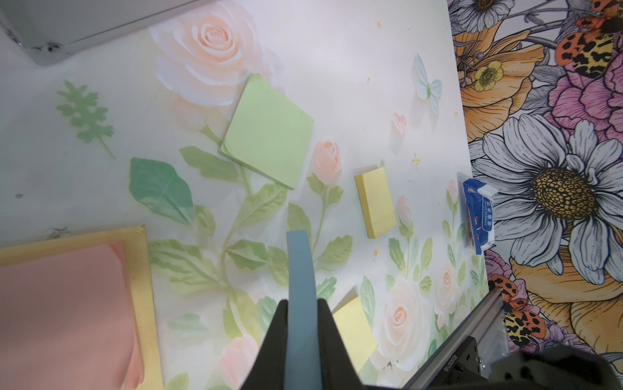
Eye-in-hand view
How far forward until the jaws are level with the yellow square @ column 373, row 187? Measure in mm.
190 millimetres
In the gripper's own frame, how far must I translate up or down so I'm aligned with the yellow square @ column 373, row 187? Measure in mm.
38 millimetres down
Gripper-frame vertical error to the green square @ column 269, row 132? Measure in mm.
38 millimetres up
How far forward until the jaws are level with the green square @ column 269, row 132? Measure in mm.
148 millimetres
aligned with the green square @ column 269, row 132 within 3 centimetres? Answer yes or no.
no
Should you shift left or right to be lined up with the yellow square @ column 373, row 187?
right
